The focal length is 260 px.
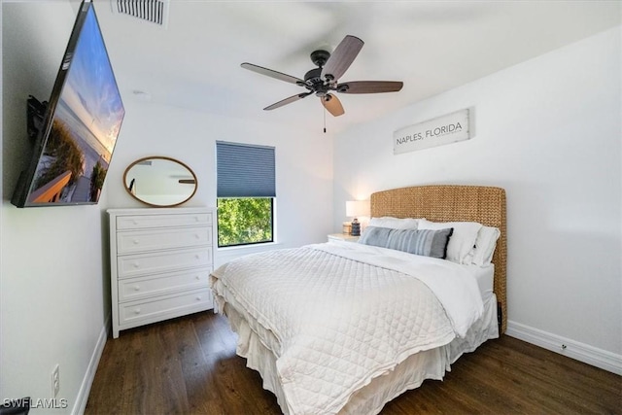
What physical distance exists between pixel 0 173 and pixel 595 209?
11.0 feet

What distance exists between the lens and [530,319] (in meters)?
2.35

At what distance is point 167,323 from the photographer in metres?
2.85

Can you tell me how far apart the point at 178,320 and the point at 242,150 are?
7.51 feet

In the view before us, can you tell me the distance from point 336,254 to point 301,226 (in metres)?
1.87

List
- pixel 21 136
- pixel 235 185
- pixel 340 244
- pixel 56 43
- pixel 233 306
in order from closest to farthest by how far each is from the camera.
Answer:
pixel 21 136
pixel 56 43
pixel 233 306
pixel 340 244
pixel 235 185

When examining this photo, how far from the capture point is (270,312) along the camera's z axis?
1.55 metres

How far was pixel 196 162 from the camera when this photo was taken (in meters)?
3.43

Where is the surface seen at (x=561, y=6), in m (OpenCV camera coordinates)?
(1.59, -1.28, 1.68)

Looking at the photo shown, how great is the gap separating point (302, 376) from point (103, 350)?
212 centimetres

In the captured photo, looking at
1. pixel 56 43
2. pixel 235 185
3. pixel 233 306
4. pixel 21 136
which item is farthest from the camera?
pixel 235 185

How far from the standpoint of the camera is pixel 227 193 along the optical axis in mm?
3697

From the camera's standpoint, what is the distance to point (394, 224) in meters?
3.09

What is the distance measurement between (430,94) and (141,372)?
149 inches

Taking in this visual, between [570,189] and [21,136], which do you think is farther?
[570,189]

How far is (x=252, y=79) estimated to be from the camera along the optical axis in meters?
2.57

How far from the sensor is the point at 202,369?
2.03 metres

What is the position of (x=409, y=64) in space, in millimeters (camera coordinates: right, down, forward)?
(873, -1264, 2342)

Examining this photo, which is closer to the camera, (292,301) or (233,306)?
(292,301)

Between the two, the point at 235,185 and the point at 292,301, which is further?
the point at 235,185

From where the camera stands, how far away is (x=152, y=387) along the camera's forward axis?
1.84 m

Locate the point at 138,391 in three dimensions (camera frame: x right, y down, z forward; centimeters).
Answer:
(-117, 125, 180)

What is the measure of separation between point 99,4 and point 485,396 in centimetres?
343
